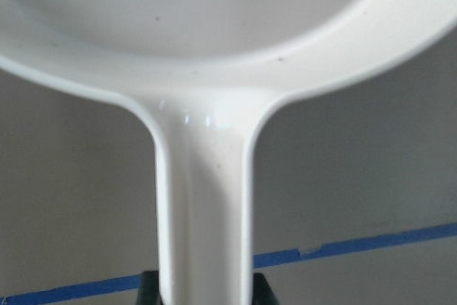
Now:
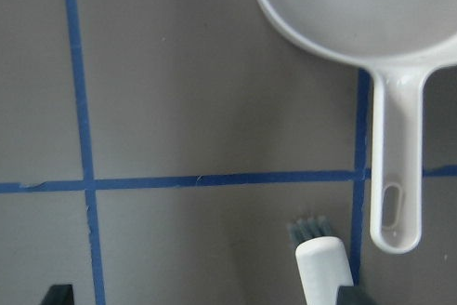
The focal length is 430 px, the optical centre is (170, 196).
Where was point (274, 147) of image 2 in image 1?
[106, 246]
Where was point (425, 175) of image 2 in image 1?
[299, 259]
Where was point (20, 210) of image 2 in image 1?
out of view
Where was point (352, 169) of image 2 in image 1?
hidden
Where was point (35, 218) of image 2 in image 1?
out of view
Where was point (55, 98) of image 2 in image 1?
out of view
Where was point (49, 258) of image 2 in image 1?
out of view
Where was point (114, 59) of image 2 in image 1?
out of view
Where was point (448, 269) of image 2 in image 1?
out of view
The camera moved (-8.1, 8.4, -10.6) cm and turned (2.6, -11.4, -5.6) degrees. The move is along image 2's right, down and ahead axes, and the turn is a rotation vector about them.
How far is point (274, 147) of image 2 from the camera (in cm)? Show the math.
In image 1: (106, 246)
Lens distortion: small
Without the rotation = (106, 246) rotated by (-2.6, 11.4, 5.6) degrees = (186, 263)
Shift in y = 263 - 147 = 116 px
Pixels from centre = 263 - 196 = 67 px
Depth = (focal length * move down - pixels from centre * move ahead) / shift = (430 * 8.4 - 67 * (-10.6)) / 116 = (3612 - (-710.2)) / 116 = 4322.2 / 116 = 37.3 cm
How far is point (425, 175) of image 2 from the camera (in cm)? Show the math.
In image 1: (299, 259)
Lens distortion: small
Without the rotation = (299, 259) rotated by (-2.6, 11.4, 5.6) degrees = (392, 303)
Shift in y = 303 - 175 = 128 px
Pixels from centre = 303 - 196 = 107 px
Depth = (focal length * move down - pixels from centre * move ahead) / shift = (430 * 8.4 - 107 * (-10.6)) / 128 = (3612 - (-1134.2)) / 128 = 4746.2 / 128 = 37.1 cm
